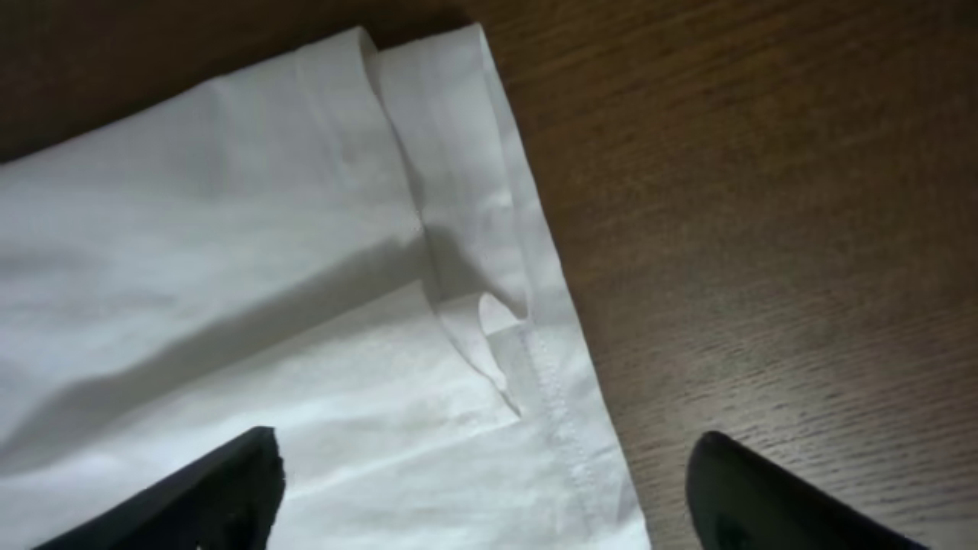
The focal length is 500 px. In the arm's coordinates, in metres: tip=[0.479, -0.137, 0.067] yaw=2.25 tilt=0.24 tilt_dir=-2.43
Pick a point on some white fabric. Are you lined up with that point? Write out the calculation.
White fabric: pixel (249, 214)
Going straight down, the gripper lands at: (486, 353)
Offset right in the picture ≈ -0.077 m
Offset up in the picture ≈ 0.039 m
Picture right, in the arm's axes = (cos(yaw), sin(yaw)) = (cos(2.25), sin(2.25)) = (-0.628, 0.778)
Picture up, in the arm's axes = (-sin(yaw), cos(yaw)) = (-0.778, -0.628)
Move = offset right × picture right + offset up × picture up = -0.077 × (-0.628, 0.778) + 0.039 × (-0.778, -0.628) = (0.018, -0.084) m
New position = tip + move = (0.479, -0.137) + (0.018, -0.084) = (0.497, -0.221) m
Length of the move = √(0.018² + (-0.084)²) = 0.086 m
Lined up (within 0.02 m)? 0.086 ≥ 0.02, so no
